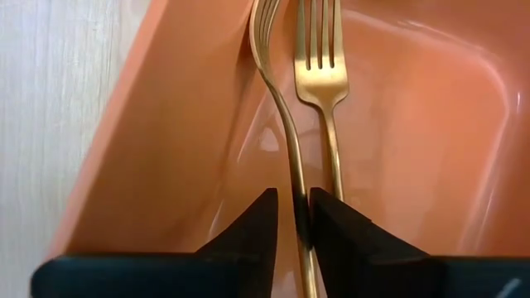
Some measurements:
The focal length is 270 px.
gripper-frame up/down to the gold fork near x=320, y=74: up: 46 mm
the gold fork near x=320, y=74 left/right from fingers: right: 15 mm
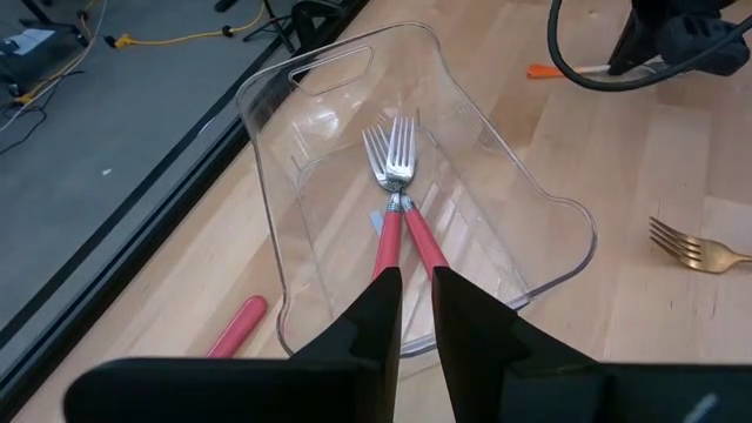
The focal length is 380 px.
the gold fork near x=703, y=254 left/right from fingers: right: 222 mm
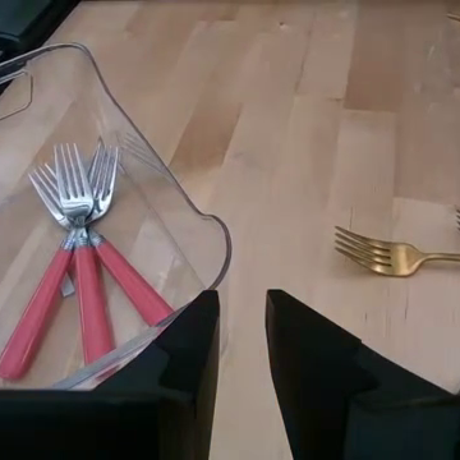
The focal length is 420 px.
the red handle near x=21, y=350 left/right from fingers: left: 132 mm
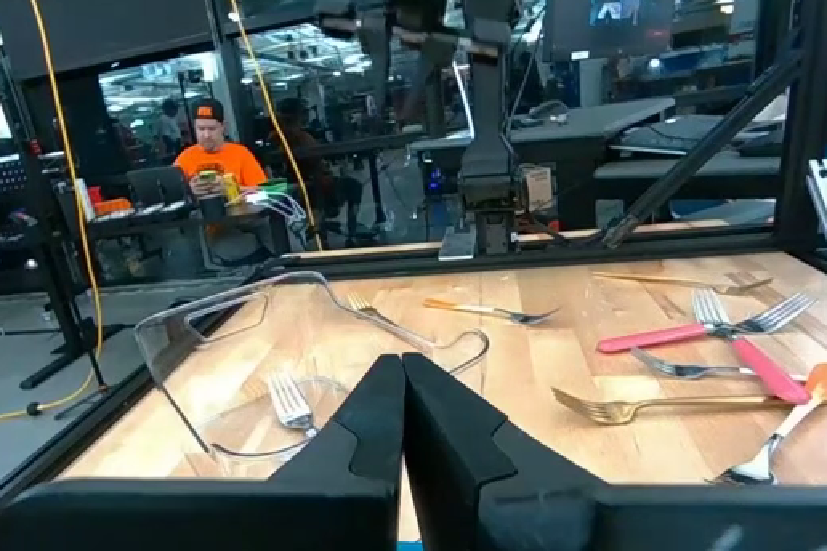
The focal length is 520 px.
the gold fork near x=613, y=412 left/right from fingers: right: 186 mm
